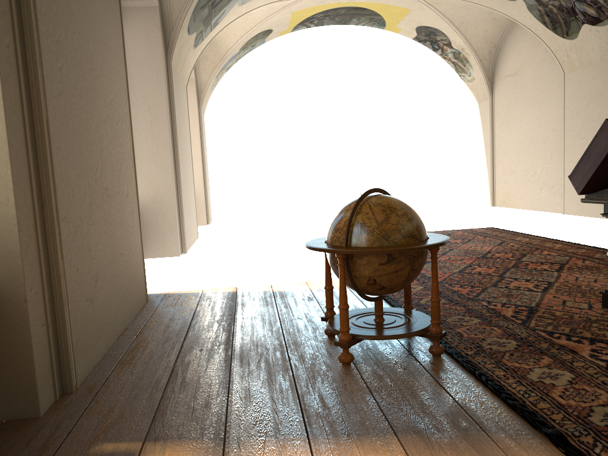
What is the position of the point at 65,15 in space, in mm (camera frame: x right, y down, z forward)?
(-2062, -1928, 4542)

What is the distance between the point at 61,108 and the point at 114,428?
256 cm

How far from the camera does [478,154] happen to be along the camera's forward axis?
21667mm

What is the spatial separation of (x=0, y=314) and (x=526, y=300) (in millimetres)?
5221

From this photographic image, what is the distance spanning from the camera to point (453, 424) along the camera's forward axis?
3269 mm

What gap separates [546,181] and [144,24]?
13.0 meters

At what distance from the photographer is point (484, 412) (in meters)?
3.40

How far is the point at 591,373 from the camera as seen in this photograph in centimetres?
388

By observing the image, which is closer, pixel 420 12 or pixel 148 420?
pixel 148 420

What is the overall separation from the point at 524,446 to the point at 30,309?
10.8 ft

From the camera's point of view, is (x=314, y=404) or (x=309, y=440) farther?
(x=314, y=404)

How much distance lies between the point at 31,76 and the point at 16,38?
270mm

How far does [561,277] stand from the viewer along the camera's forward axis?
7.16m

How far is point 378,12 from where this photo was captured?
19.3 meters

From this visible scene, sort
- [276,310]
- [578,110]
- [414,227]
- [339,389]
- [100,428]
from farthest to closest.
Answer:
[578,110]
[276,310]
[414,227]
[339,389]
[100,428]

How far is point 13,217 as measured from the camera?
11.6 feet

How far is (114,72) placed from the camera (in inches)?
245

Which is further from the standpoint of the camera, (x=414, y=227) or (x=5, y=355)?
(x=414, y=227)

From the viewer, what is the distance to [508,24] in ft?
60.6

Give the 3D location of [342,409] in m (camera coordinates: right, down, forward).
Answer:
(0.26, 1.16, 3.56)

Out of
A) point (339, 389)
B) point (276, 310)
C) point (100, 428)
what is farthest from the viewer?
point (276, 310)

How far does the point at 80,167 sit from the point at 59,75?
0.80 meters

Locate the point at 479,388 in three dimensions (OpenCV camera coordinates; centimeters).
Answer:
(126, 108, 377)
